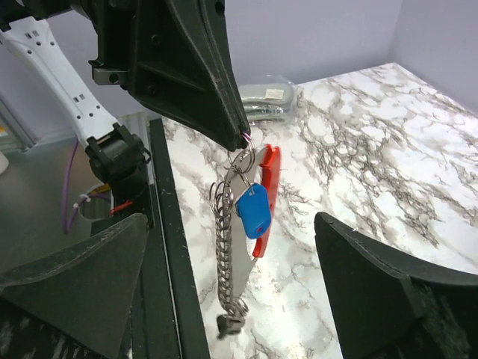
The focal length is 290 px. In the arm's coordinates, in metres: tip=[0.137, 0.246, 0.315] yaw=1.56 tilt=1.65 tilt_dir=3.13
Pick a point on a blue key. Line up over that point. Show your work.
Blue key: at (254, 211)
Where the gripper would land: below the picture
Offset right in the picture ≈ 0.013 m
Offset up in the picture ≈ 0.019 m
Picture right, in the arm's axes = (cos(yaw), sin(yaw)) = (cos(1.56), sin(1.56)) = (0.011, 1.000)
Picture up, in the arm's axes = (-sin(yaw), cos(yaw)) = (-1.000, 0.011)
Move = offset right · picture right + offset up · picture up = 0.013 · (0.011, 1.000) + 0.019 · (-1.000, 0.011) = (-0.019, 0.013) m
Goal = tip + move = (0.137, 0.246) + (-0.019, 0.013) = (0.118, 0.259) m
Distance to move = √((-0.019)² + 0.013²) = 0.023 m
Lined up to begin with (within 0.02 m)? 0.023 ≥ 0.02, so no
